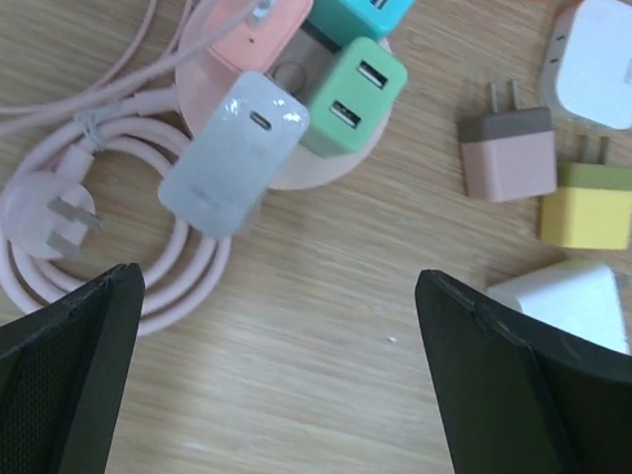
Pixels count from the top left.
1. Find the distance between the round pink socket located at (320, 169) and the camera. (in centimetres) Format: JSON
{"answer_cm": 23.0}
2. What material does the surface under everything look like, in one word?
Wood
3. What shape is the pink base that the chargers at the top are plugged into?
It is round, like a disc.
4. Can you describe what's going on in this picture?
Two dark gripper fingers reach in from the bottom over a wood-grained surface. Toward the upper left, a pink power strip with a coiled cord holds several colourful charger plugs. More small chargers in pink, yellow and white lie loose along the right side.
